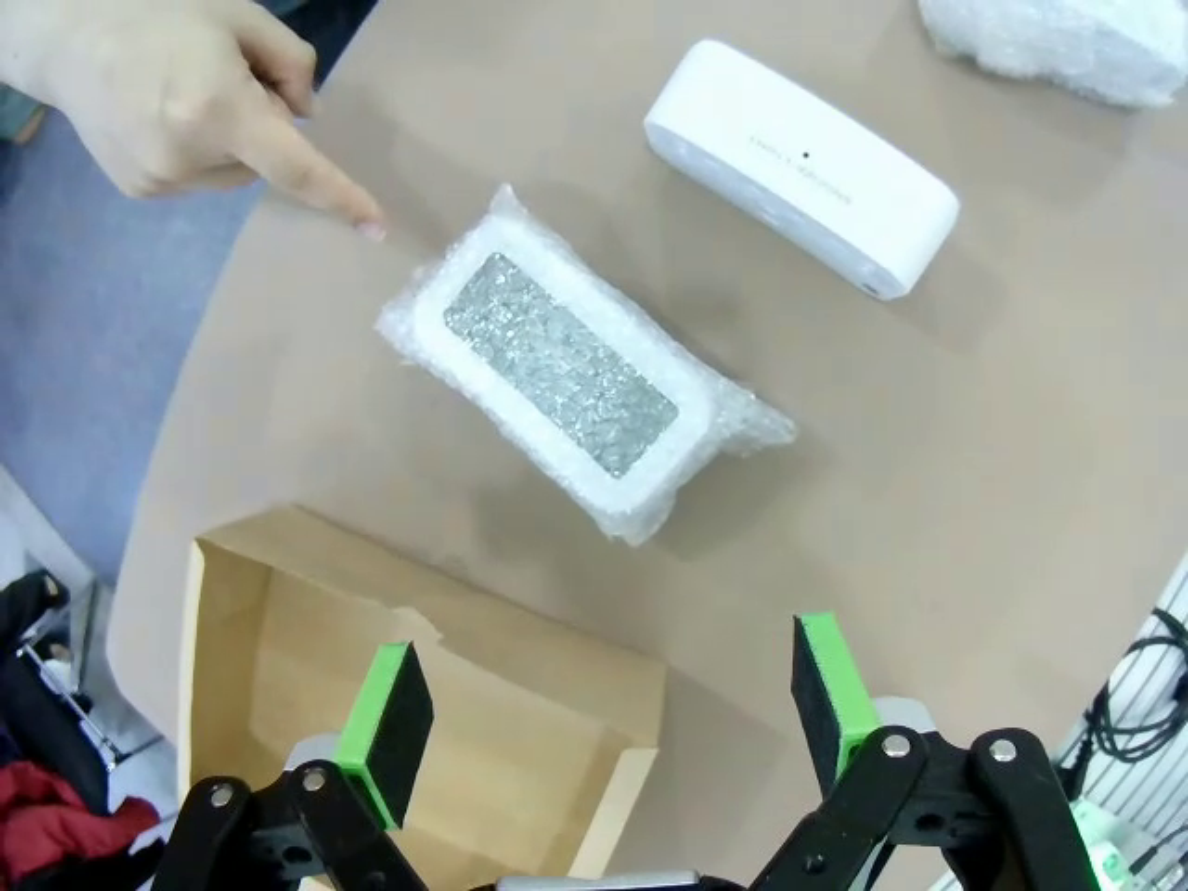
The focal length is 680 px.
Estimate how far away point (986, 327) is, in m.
0.305
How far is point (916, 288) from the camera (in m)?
0.309
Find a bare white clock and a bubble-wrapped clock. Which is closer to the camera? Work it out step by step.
Bare white clock: at (802, 166), depth ~ 24.5 cm
Bubble-wrapped clock: at (570, 377), depth ~ 28.5 cm
Depths: 24.5 < 28.5
Closer: bare white clock
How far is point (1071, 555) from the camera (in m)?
0.310
